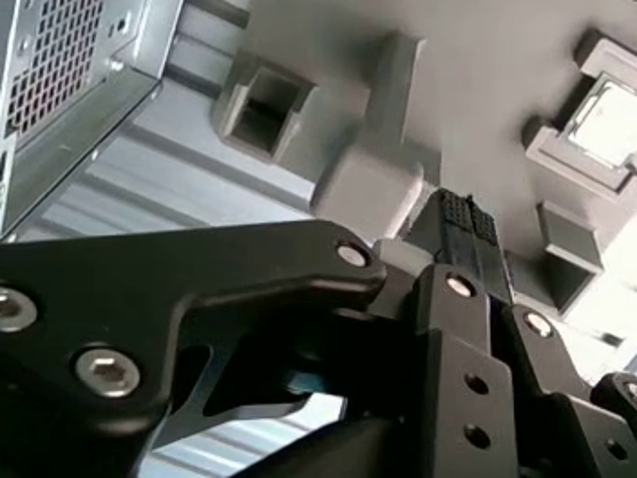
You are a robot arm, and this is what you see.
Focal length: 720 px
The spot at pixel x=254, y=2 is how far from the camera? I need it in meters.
Roughly 0.345 m.
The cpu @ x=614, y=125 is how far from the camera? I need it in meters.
Roughly 0.330 m.
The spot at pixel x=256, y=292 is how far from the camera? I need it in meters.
Roughly 0.099 m.
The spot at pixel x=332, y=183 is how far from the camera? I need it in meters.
Roughly 0.227 m.
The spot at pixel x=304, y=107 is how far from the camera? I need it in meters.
Roughly 0.336 m.
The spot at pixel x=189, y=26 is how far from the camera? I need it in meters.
Roughly 0.359 m.
